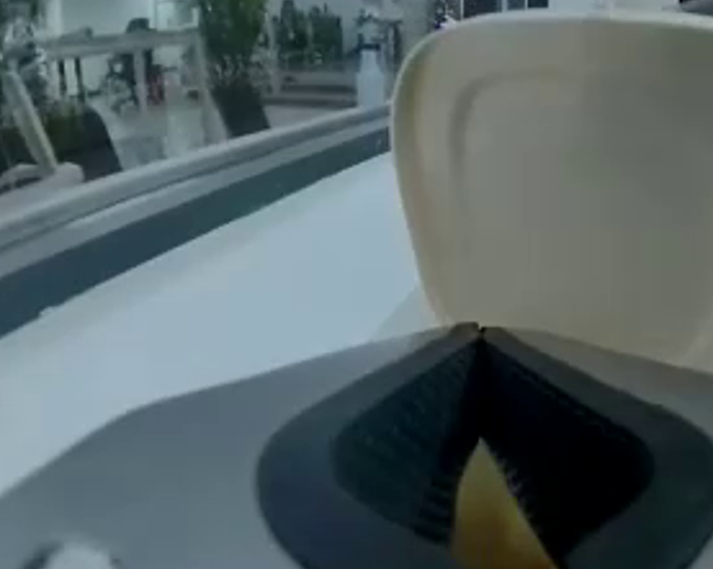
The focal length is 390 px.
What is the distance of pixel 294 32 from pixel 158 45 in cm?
26.9

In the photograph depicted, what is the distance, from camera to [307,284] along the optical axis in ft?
1.356

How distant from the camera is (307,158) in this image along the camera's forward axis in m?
0.619

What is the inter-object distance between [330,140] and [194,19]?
0.310 m

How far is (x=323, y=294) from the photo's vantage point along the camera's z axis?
398 mm

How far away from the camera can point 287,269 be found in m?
0.440

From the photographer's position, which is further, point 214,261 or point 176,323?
point 214,261

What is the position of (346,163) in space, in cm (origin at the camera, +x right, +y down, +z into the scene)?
(-2.4, -21.2, 68.6)

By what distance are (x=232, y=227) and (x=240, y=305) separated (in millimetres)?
168

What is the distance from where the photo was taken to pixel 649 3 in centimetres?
119.1

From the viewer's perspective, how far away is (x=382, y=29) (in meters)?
0.814

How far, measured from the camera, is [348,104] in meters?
0.821

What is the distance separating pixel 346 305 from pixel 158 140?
15.23 inches

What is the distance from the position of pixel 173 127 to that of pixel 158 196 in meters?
0.129

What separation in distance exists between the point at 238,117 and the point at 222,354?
445mm

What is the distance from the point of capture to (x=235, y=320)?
0.374 m

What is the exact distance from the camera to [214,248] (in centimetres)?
48.2

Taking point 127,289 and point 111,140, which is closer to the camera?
point 127,289

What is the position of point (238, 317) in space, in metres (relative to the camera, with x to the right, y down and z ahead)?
(-0.107, 0.033, 0.378)

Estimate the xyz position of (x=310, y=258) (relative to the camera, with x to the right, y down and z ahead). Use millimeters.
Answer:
(-52, -28, 453)
